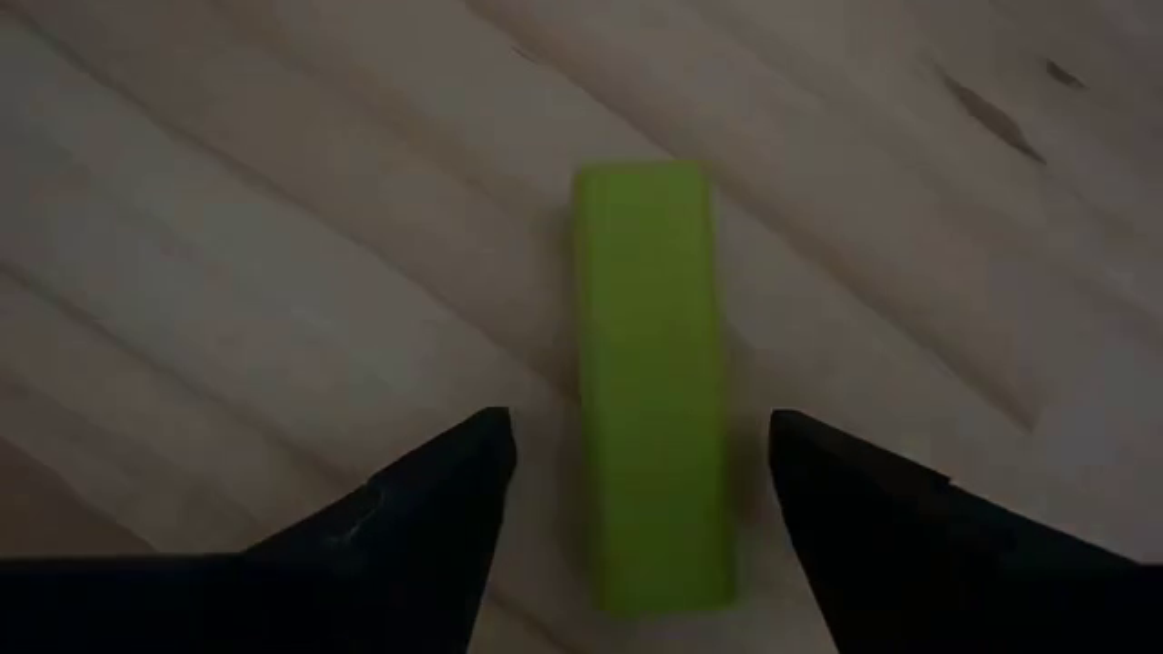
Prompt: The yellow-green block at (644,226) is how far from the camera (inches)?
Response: 3.9 in.

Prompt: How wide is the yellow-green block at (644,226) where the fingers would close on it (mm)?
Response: 23 mm.

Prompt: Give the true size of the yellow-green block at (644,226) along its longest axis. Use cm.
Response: 7.5 cm.

